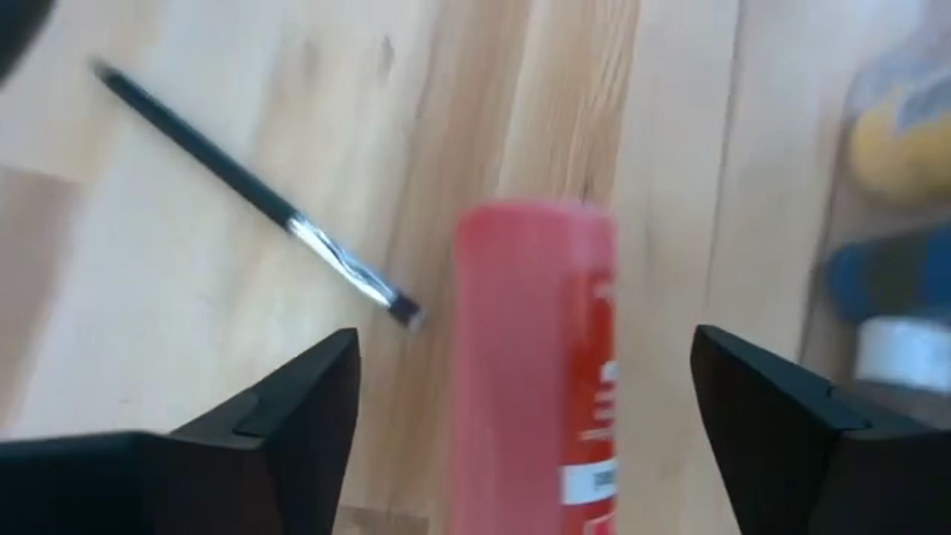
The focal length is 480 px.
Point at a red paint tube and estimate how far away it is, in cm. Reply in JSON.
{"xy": [537, 357], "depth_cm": 12.1}
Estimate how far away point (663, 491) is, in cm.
17.4
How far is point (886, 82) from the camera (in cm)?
21.5
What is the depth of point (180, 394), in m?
0.154
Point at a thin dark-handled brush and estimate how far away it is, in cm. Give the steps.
Position in the image: (254, 193)
Opposite edges: (94, 62), (419, 322)
Size in pixels = sqrt((419 - 94)^2 + (322 - 62)^2) = 416 px
Real size: about 14.3 cm
Distance from the camera = focal length * real size / size in pixels = 480 * 14.3 / 416 = 16.5 cm
